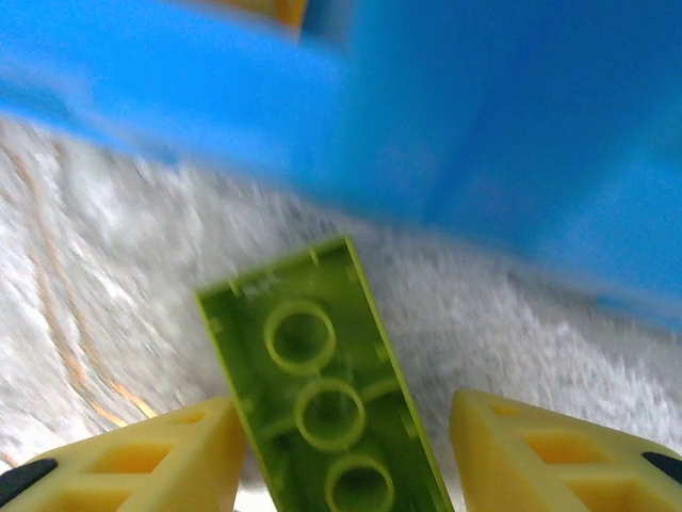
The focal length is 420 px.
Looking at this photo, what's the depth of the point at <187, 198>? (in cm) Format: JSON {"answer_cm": 10.0}
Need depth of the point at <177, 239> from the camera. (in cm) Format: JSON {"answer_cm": 10.0}
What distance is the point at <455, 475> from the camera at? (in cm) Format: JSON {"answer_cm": 10.1}
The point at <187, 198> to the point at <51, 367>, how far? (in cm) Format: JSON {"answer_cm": 5.2}
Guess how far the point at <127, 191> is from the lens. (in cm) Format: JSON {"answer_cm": 9.9}
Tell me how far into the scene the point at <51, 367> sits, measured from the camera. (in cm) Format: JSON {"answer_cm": 9.9}
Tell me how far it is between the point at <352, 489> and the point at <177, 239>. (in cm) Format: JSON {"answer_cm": 6.8}
